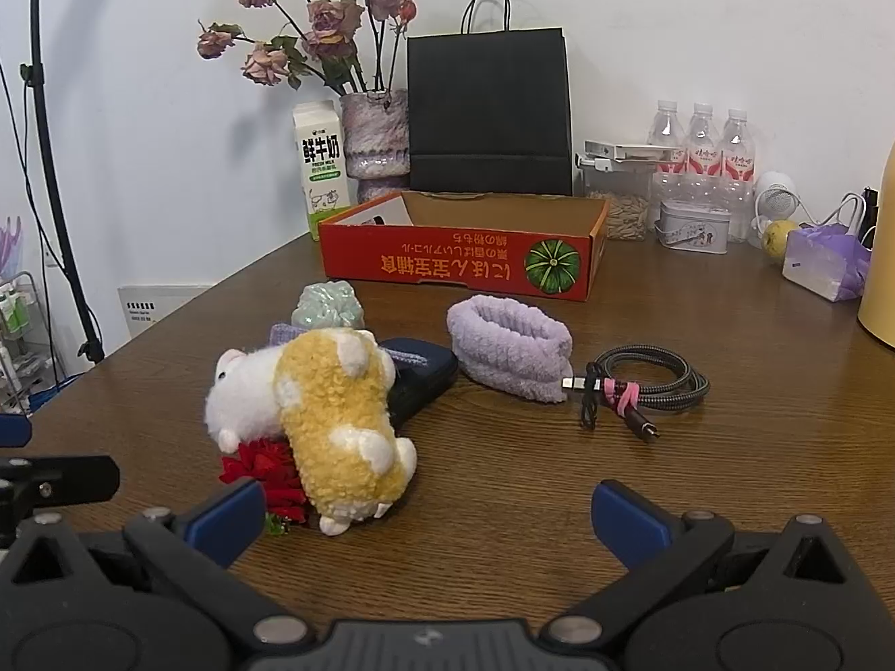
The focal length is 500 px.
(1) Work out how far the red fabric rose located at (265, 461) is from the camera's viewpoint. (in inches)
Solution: Maybe 10.1 inches.
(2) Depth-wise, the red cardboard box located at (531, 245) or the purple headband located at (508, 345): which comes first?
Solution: The purple headband sits closer.
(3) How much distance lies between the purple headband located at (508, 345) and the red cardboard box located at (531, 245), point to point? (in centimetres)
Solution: 20.3 centimetres
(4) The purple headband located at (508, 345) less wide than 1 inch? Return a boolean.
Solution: false
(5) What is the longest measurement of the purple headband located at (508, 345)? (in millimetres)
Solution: It measures roughly 91 millimetres.
